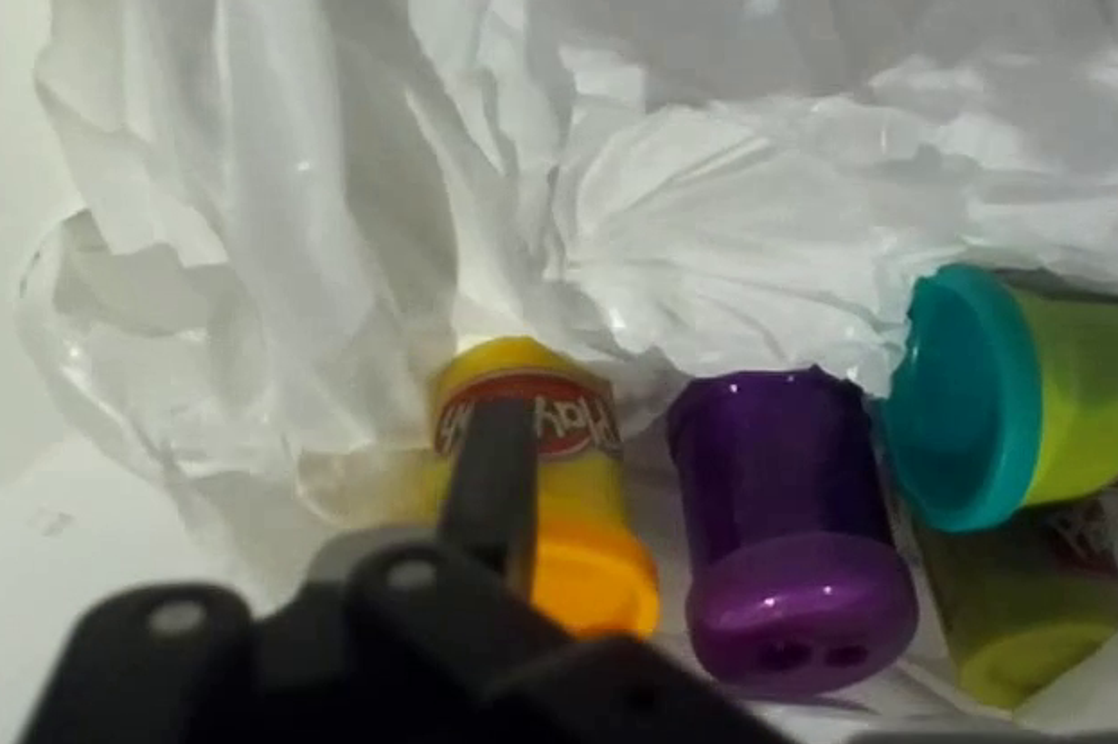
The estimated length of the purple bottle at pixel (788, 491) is 7 centimeters.
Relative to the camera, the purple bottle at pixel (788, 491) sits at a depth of 26 centimeters.
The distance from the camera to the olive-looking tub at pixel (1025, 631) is 26 centimeters.
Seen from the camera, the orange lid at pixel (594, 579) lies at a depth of 24 centimeters.
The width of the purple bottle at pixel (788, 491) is 4 centimeters.
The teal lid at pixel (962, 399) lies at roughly 25 centimeters from the camera.
